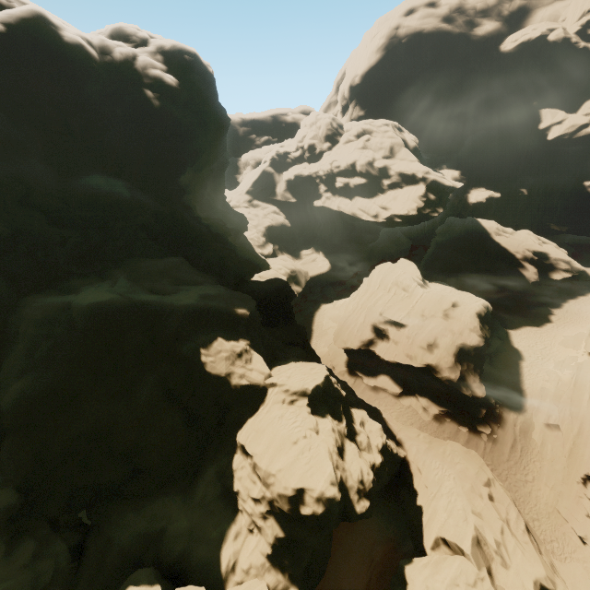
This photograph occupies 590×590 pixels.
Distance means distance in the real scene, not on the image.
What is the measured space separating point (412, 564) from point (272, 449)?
846cm

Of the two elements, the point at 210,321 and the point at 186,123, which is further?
the point at 186,123

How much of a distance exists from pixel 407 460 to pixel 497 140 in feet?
254

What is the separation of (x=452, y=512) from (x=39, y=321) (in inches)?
1036

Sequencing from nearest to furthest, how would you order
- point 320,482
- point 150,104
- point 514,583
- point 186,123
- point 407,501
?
point 320,482 < point 514,583 < point 407,501 < point 150,104 < point 186,123

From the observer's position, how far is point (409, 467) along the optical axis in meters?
20.9

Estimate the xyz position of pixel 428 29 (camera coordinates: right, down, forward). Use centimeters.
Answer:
(3316, -6598, 7344)

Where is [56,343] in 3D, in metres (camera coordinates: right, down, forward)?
(-13.67, 2.78, 16.92)

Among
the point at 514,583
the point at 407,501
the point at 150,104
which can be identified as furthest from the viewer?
the point at 150,104

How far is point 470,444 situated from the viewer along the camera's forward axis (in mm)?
25531

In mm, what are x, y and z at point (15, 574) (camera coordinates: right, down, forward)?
(-11492, 11492, 12117)

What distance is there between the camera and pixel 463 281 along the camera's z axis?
48000 millimetres

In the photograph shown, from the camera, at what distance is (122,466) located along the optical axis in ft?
51.2

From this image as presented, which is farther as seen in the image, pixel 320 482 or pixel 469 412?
pixel 469 412

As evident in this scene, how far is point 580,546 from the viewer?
769 inches

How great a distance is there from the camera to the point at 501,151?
2657 inches

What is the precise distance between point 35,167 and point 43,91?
8397mm

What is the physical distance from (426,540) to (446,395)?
48.1 feet

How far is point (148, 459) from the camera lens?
16000 mm

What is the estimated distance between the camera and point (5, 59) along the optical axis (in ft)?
72.6

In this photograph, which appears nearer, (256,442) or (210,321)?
(256,442)

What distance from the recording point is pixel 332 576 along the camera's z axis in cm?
1989

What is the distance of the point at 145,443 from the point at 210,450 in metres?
3.65
